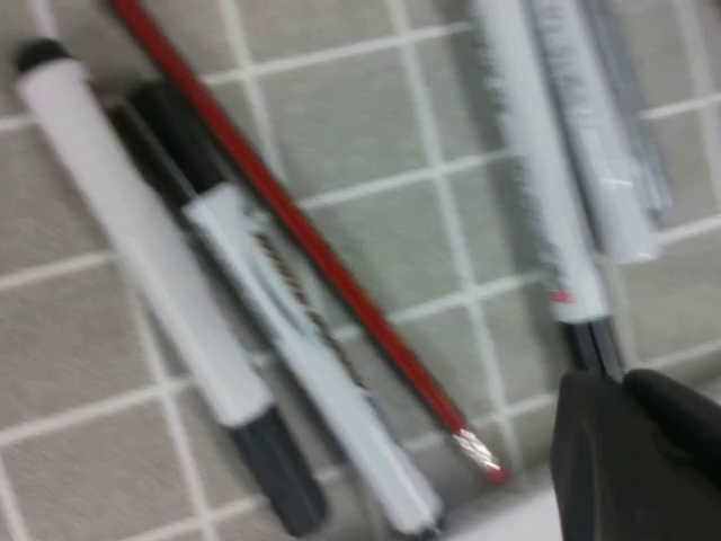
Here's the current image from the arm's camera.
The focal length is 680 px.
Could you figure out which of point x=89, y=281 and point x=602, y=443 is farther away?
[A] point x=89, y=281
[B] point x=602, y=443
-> [A]
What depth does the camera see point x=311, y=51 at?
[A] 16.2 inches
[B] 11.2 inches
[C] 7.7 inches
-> [C]
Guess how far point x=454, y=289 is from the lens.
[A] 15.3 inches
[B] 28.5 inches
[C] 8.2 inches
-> [C]
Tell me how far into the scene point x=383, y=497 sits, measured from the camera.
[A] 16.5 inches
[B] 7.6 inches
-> [B]
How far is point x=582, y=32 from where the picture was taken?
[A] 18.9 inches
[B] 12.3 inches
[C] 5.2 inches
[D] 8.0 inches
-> [D]
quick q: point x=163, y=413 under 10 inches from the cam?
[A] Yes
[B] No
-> [A]
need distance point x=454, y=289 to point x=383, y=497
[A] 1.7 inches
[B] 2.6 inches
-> [B]
